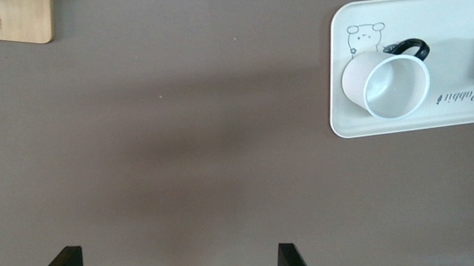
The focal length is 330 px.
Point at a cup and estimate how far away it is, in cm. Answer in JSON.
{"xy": [385, 83], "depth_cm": 54.3}
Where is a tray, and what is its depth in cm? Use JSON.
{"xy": [438, 19], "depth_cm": 51.2}
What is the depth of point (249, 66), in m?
0.522
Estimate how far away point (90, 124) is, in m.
0.540
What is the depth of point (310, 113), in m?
0.553
